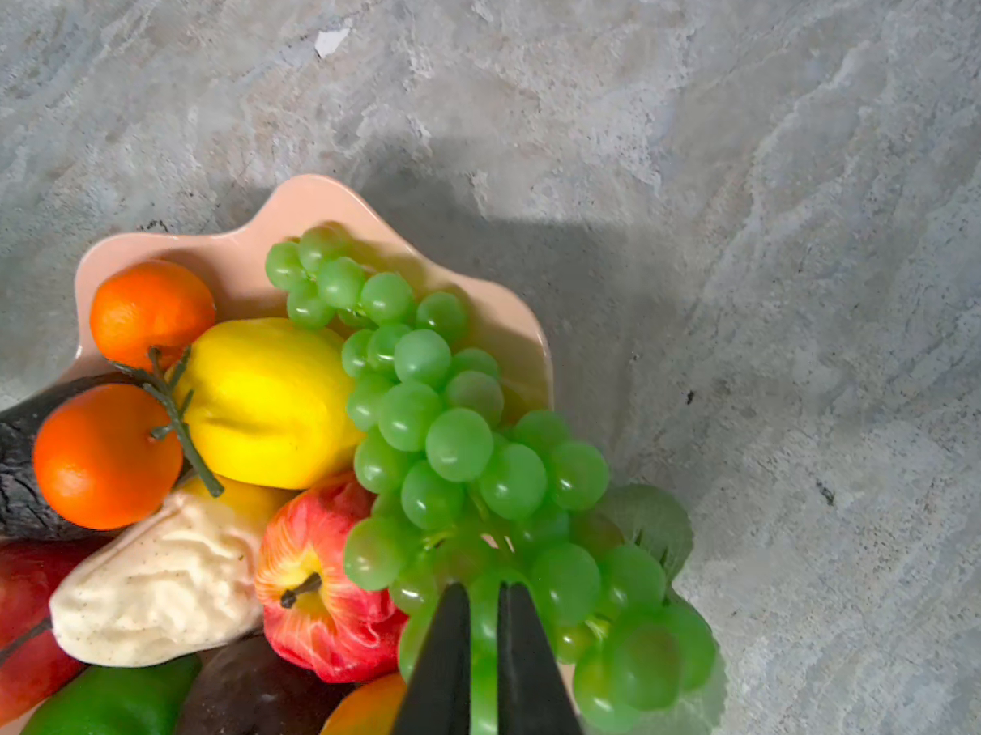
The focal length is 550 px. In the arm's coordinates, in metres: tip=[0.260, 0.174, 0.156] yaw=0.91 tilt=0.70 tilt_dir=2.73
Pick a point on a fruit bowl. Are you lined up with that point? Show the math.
Fruit bowl: pixel (223, 257)
Where the gripper would land, going straight down: (516, 547)
Offset right in the picture ≈ -0.131 m
Offset up in the picture ≈ 0.097 m
Picture right, in the arm's axes = (cos(yaw), sin(yaw)) = (cos(0.91), sin(0.91)) = (0.614, 0.790)
Picture up, in the arm's axes = (-sin(yaw), cos(yaw)) = (-0.790, 0.614)
Move = offset right × picture right + offset up × picture up = -0.131 × (0.614, 0.790) + 0.097 × (-0.790, 0.614) = (-0.157, -0.044) m
Goal = tip + move = (0.260, 0.174) + (-0.157, -0.044) = (0.103, 0.130) m
Length of the move = √((-0.157)² + (-0.044)²) = 0.163 m
Lined up (within 0.02 m)? 0.163 ≥ 0.02, so no
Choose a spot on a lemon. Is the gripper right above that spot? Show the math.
Lemon: pixel (266, 418)
Where the gripper would land, going straight down: (516, 547)
Offset right in the picture ≈ -0.093 m
Offset up in the picture ≈ 0.033 m
Picture right, in the arm's axes = (cos(yaw), sin(yaw)) = (cos(0.91), sin(0.91)) = (0.614, 0.790)
Picture up, in the arm's axes = (-sin(yaw), cos(yaw)) = (-0.790, 0.614)
Move = offset right × picture right + offset up × picture up = -0.093 × (0.614, 0.790) + 0.033 × (-0.790, 0.614) = (-0.083, -0.053) m
Goal = tip + move = (0.260, 0.174) + (-0.083, -0.053) = (0.177, 0.121) m
Length of the move = √((-0.083)² + (-0.053)²) = 0.098 m
Lined up (within 0.02 m)? 0.098 ≥ 0.02, so no
